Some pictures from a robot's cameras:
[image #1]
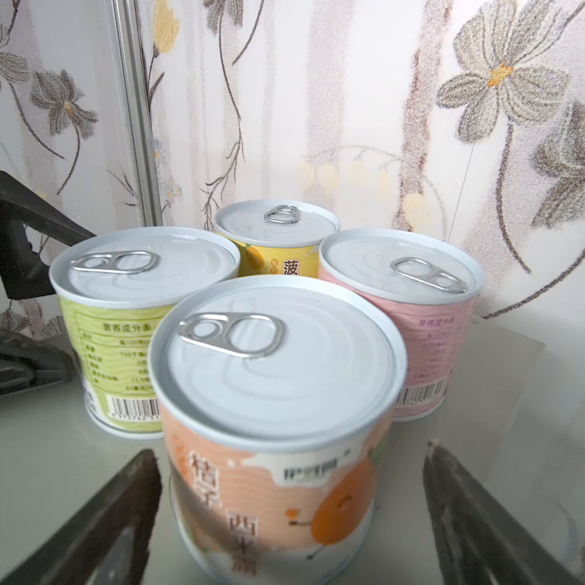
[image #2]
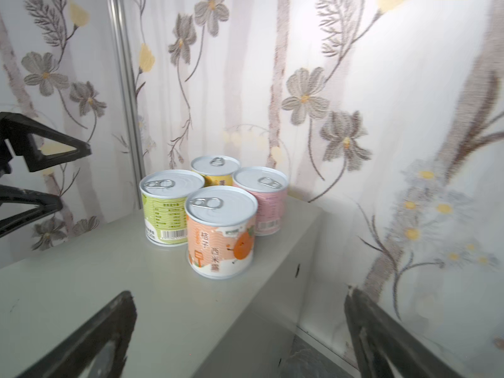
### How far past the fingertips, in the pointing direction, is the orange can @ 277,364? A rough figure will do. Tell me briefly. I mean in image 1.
12 mm.

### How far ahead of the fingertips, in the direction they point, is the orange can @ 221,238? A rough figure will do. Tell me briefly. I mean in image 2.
The orange can @ 221,238: 92 mm.

